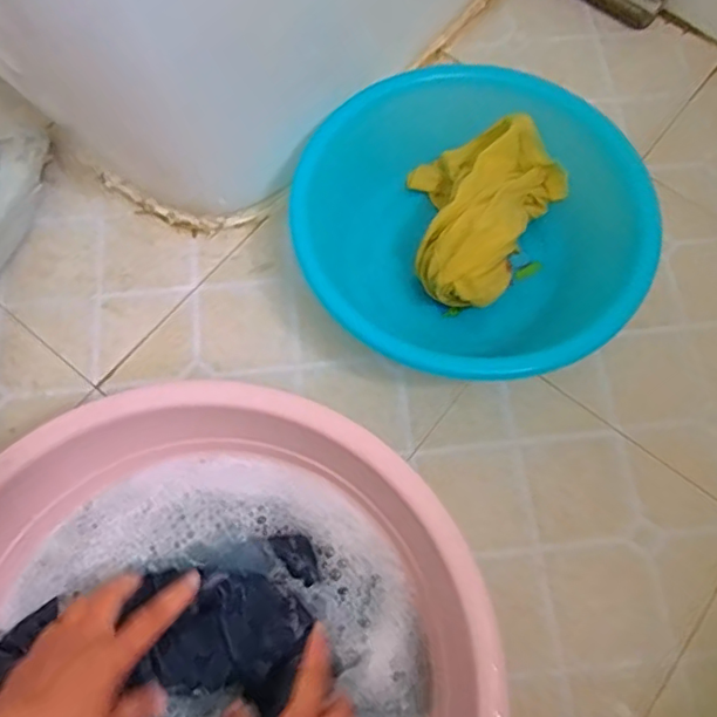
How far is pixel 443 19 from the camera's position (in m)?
0.867

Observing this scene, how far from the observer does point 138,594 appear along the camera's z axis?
507mm

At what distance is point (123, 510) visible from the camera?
0.549 metres

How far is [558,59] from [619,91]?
0.091 m

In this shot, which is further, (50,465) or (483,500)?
(483,500)

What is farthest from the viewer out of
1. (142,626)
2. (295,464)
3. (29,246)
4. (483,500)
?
(29,246)

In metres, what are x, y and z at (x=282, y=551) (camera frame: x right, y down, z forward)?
(-0.060, 0.154, 0.531)

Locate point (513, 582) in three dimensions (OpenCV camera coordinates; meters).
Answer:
(0.147, 0.212, 0.627)

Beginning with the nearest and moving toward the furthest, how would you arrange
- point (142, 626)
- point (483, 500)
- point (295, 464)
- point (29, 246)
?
point (142, 626) < point (295, 464) < point (483, 500) < point (29, 246)

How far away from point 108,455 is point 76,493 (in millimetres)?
45

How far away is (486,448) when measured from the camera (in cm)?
67.9

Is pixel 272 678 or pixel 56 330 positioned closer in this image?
pixel 272 678

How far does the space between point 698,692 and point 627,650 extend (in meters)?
0.065

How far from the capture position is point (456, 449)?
678 mm

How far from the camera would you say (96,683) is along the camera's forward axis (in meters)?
0.425

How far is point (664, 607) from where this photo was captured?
2.050 ft

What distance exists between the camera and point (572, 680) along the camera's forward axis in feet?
1.961

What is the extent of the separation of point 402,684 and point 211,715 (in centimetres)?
14.4

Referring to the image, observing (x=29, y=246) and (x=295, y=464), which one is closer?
(x=295, y=464)

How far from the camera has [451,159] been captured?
0.775 metres

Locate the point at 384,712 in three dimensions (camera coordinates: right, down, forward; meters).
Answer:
(0.020, 0.263, 0.492)

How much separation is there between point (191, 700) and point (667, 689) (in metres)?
0.414

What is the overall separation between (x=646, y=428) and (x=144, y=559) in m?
0.505
